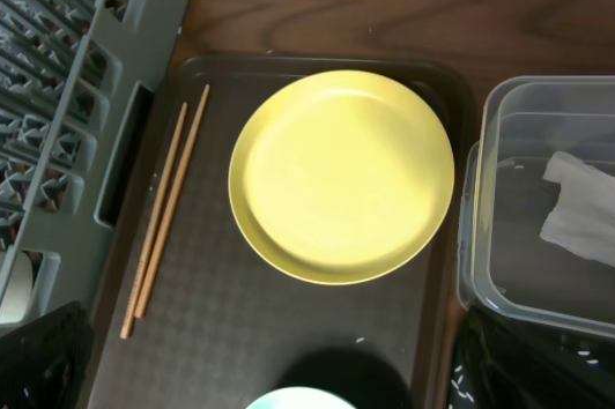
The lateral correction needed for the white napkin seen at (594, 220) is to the right.
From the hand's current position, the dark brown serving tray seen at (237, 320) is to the left.
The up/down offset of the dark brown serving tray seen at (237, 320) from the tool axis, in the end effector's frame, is 15.9 centimetres down.
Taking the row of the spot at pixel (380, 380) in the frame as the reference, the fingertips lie above it.
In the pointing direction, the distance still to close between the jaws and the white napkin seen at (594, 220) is 15.2 centimetres.
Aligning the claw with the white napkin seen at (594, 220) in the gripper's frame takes 21.7 centimetres right and 4.5 centimetres down.
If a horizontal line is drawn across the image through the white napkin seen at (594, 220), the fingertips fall below it.
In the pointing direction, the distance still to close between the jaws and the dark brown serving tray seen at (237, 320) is 18.0 centimetres.
